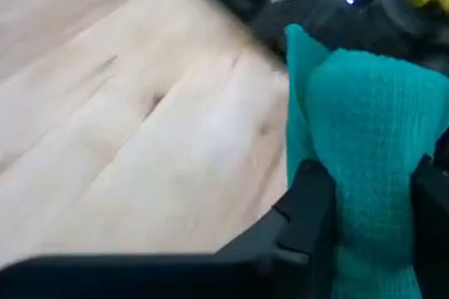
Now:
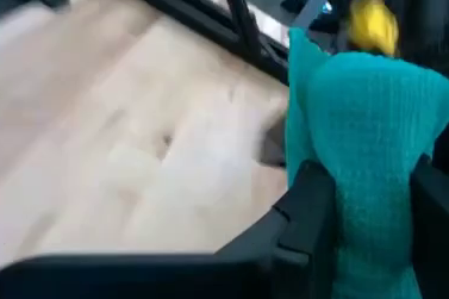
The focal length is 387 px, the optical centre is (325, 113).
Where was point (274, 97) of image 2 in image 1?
[277, 74]
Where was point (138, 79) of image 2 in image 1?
[136, 30]
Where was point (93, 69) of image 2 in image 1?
[88, 12]
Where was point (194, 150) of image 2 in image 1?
[184, 114]
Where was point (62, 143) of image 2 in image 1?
[39, 83]
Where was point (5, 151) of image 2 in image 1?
out of view
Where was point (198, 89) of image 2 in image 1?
[199, 52]
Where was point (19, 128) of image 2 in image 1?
out of view
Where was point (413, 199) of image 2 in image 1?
on the gripper
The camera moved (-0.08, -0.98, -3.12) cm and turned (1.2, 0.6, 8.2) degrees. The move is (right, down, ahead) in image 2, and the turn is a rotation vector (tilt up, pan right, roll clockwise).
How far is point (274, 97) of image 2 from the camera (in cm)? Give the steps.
Match in image 1: (277, 74)
Lens distortion: small
Corrected for the turn = (277, 74) rotated by (-1.2, -0.6, -8.2) degrees = (268, 90)
Parallax in y = 90 - 97 = -7 px, too small to triangulate
Depth by eye ~ 54.2 cm
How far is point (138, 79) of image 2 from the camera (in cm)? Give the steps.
Match in image 1: (136, 30)
Lens distortion: small
Corrected for the turn = (136, 30) rotated by (-1.2, -0.6, -8.2) degrees = (122, 66)
Parallax in x = 122 - 138 = -16 px
Pixels from centre = 122 - 325 = -203 px
Depth = (focal length * move right - pixels from centre * move ahead) / parallax = (387 * (-0.08) - (-203) * (-3.12)) / (-16) = (-30.96 - 633.36) / (-16) = -664.32 / (-16) = 41.5 cm
